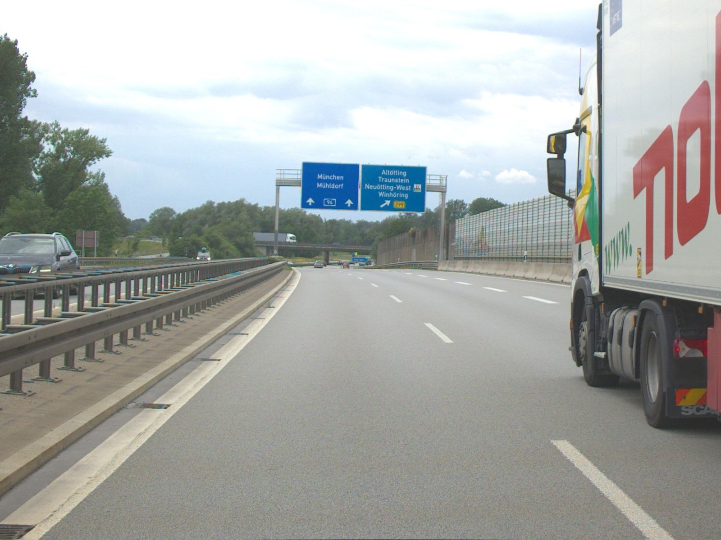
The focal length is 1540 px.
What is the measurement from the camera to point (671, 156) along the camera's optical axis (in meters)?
12.0

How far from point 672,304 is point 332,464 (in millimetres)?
2952

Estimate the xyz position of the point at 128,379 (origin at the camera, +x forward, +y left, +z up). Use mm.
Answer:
(16483, 2471, -1162)

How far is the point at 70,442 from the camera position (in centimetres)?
1147

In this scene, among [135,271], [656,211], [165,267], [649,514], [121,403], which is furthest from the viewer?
[165,267]

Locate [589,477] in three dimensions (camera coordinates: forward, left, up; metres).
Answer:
(10.25, -1.52, -1.37)

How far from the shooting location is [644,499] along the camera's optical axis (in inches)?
371

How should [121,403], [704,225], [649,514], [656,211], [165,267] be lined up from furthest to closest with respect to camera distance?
[165,267] > [121,403] > [656,211] > [704,225] > [649,514]

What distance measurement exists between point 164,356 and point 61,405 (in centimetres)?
626

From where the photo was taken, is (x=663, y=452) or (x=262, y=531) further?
(x=663, y=452)

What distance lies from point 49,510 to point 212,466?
2016mm

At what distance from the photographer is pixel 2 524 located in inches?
340

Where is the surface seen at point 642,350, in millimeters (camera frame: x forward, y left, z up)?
(13543, -2482, -707)

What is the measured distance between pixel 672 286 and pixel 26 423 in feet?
17.0

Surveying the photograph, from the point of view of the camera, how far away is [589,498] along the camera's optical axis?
31.3ft

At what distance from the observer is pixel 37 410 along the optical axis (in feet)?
43.0

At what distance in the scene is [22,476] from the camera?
9.84 metres

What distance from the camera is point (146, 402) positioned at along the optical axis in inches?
584

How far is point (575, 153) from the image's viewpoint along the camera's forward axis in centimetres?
1623

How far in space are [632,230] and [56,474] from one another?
19.5 ft

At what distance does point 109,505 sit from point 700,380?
488 cm

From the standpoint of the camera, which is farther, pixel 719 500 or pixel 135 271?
pixel 135 271

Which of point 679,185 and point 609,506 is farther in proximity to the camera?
point 679,185
